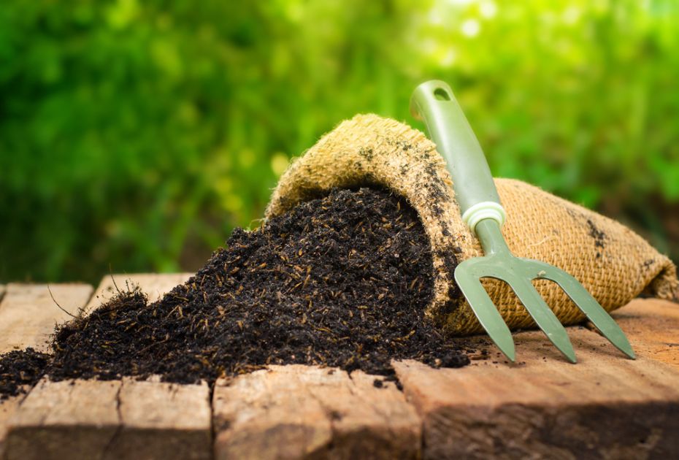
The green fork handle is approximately 31 millimeters in width.
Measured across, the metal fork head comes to 79 millimeters.
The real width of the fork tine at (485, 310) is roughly 17 millimeters.
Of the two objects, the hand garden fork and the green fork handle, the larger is the hand garden fork.
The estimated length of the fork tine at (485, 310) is 84 millimeters.
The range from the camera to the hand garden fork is 830 millimeters.
